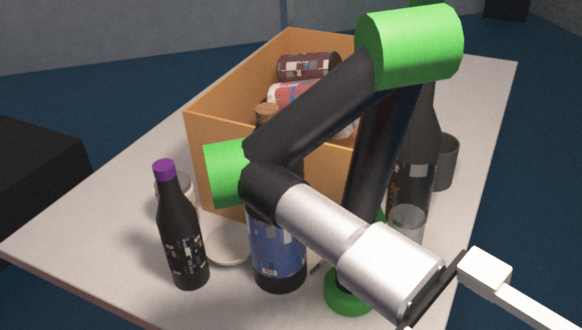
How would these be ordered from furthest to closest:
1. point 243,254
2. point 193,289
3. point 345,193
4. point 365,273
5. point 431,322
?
point 243,254, point 193,289, point 431,322, point 345,193, point 365,273

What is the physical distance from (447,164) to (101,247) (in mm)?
652

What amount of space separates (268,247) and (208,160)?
279 millimetres

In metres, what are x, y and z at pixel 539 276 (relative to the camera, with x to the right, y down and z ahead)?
(0.879, 0.394, 1.634)

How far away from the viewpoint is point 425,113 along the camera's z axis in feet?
2.296

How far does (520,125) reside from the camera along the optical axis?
2.406 meters

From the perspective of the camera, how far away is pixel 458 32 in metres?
0.364

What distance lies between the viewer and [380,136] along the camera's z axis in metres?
0.446

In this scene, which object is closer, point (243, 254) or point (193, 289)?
point (193, 289)

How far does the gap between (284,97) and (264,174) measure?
16.47 inches

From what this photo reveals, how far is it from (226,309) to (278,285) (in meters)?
0.087

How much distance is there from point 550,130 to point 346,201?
220.5 centimetres

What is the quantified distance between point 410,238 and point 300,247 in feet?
0.526

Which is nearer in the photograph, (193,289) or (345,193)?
(345,193)

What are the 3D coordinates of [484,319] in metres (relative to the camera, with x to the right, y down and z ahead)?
(0.630, 0.502, 1.507)

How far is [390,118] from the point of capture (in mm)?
424

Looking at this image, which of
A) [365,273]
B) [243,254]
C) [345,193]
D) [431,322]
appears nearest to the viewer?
[365,273]

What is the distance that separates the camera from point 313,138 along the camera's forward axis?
407mm

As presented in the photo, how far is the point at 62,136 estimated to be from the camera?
195.3cm

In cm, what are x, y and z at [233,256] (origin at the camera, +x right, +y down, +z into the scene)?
(-9.8, 15.6, 78.9)

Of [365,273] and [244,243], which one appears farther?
[244,243]

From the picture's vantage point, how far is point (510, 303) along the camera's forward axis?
0.298 meters

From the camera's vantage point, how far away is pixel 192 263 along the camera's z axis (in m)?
0.707
